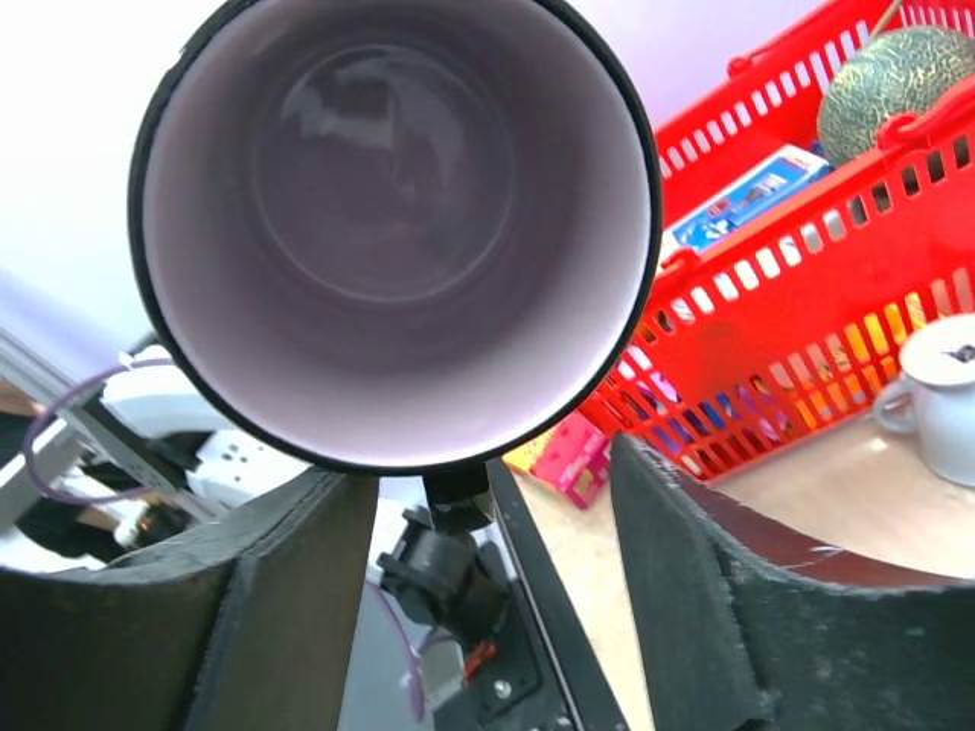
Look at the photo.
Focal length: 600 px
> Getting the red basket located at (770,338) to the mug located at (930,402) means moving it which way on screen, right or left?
Right
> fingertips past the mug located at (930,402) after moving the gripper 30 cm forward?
Yes
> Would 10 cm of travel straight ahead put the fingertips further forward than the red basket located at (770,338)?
No
